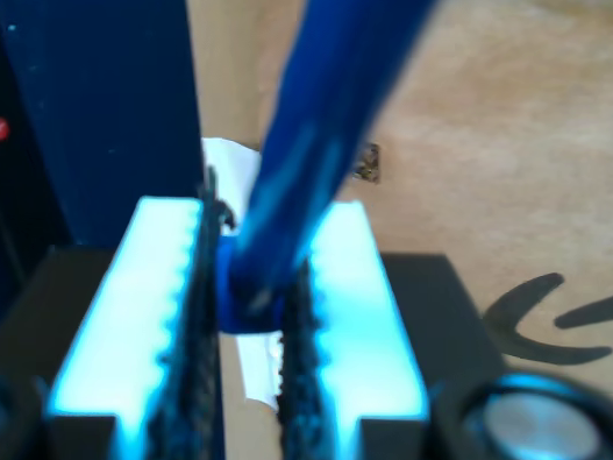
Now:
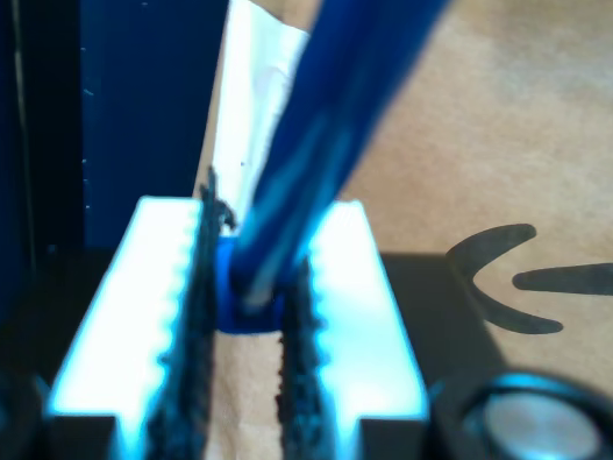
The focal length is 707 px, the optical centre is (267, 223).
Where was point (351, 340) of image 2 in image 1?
moved
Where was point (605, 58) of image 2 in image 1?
[582, 119]
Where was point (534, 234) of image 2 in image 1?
[563, 280]
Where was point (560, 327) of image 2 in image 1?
[608, 351]
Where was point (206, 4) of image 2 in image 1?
[178, 141]
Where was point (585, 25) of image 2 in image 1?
[555, 96]
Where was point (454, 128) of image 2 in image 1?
[458, 209]
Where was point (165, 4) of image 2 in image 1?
[138, 150]
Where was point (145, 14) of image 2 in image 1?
[121, 163]
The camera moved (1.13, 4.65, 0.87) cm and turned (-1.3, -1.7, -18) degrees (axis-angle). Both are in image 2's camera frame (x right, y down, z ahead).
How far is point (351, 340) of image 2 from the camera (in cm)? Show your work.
In image 1: it moved, so can't triangulate
Estimated depth ≈ 7.5 cm
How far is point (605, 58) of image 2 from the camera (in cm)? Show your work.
In image 1: (582, 119)
Lens distortion: small
With the camera's turn undone = (582, 119) rotated by (1.3, 1.7, 18) degrees = (627, 209)
Parallax in y = 209 − 58 = 151 px
Pixels from centre = 209 − 223 = -14 px
Depth = (focal length × move down − pixels from centre × move ahead) ÷ parallax = (707 × 4.65 − (-14) × 0.87) ÷ 151 = (3287.55 − (-12.18)) ÷ 151 = 3299.73 ÷ 151 = 21.9 cm
